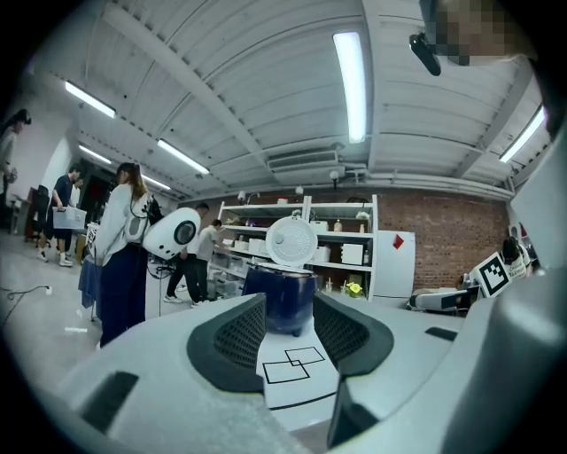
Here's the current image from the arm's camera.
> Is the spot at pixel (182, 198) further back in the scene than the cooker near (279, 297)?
yes
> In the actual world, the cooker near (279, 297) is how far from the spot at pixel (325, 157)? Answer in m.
about 2.15 meters
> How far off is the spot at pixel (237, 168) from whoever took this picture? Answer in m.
about 2.97 meters
